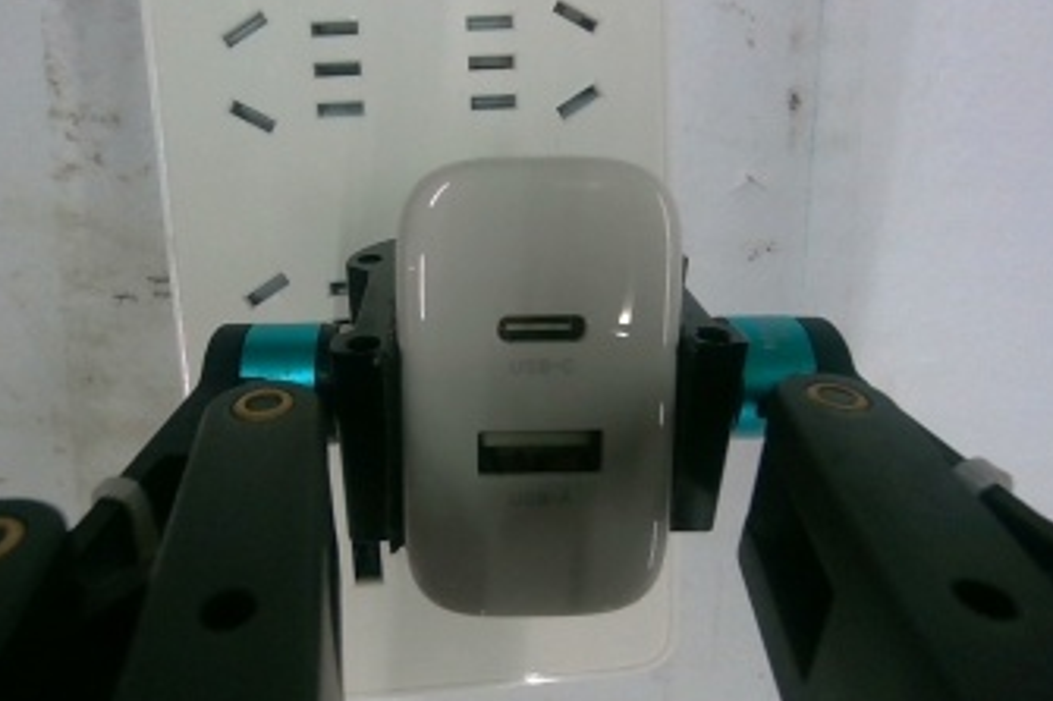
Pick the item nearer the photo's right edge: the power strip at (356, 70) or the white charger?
the white charger
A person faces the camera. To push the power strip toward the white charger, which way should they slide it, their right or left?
left
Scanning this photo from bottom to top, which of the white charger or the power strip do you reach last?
the power strip
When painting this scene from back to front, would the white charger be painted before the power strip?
no
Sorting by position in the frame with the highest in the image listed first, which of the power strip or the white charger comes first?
the power strip
